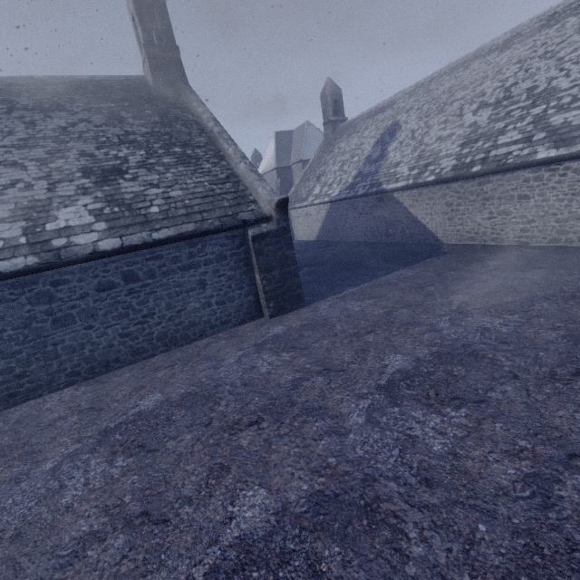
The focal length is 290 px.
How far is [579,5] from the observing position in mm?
11875

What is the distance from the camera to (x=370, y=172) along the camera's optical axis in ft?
58.1

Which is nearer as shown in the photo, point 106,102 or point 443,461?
point 443,461

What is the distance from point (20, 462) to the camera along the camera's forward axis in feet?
15.1

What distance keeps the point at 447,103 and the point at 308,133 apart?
71.4ft

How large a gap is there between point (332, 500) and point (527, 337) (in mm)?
4545

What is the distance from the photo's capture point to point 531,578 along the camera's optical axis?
2.20 meters

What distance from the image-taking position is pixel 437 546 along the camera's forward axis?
8.23 feet

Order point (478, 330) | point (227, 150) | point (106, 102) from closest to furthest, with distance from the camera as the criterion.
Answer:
point (478, 330)
point (227, 150)
point (106, 102)

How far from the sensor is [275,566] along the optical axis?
2.59 meters

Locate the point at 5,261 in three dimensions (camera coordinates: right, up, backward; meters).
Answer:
(-5.87, 0.59, -5.99)

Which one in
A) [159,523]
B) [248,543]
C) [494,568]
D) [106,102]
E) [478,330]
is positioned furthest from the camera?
[106,102]

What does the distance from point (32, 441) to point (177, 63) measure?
43.4 feet

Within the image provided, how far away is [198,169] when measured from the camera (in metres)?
8.85

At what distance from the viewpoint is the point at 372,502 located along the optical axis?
2963mm

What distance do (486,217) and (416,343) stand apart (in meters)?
8.95

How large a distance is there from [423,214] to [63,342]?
14691 mm

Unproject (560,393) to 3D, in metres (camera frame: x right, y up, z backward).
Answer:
(3.57, -1.37, -3.82)

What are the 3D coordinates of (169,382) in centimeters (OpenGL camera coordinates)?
(-255, -195, -610)

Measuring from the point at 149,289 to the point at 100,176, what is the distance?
3.58 meters

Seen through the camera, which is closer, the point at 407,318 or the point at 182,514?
the point at 182,514

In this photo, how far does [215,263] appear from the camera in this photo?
7.88 metres

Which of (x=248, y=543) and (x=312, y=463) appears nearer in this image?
(x=248, y=543)
